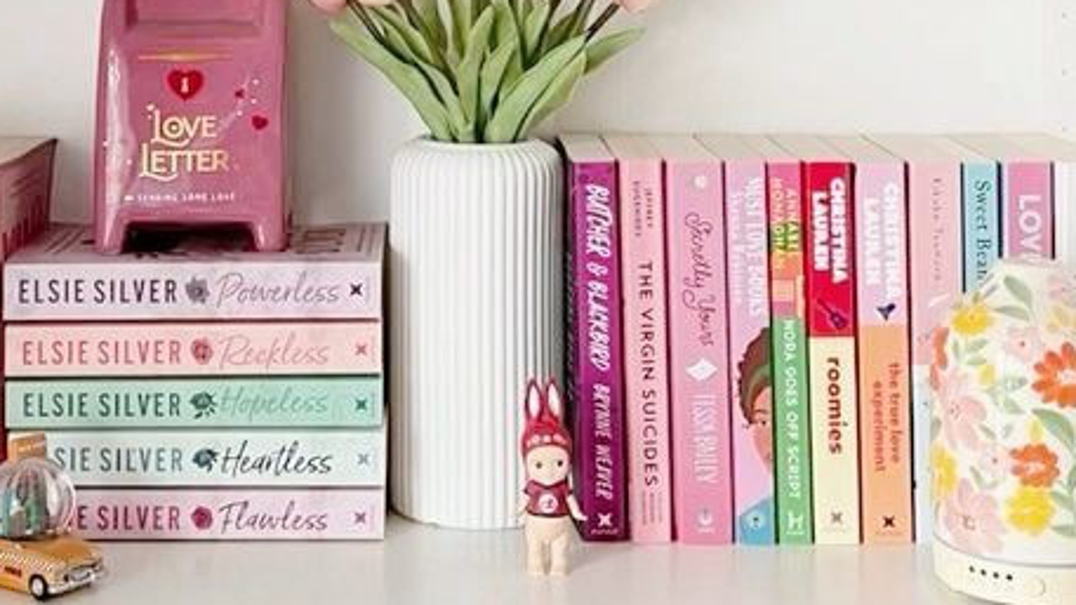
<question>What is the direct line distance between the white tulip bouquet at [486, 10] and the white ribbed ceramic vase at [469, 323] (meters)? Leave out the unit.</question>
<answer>0.17</answer>
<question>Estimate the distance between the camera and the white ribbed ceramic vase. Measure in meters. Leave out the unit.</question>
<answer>1.71</answer>
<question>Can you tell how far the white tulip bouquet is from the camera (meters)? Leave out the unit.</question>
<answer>1.75</answer>
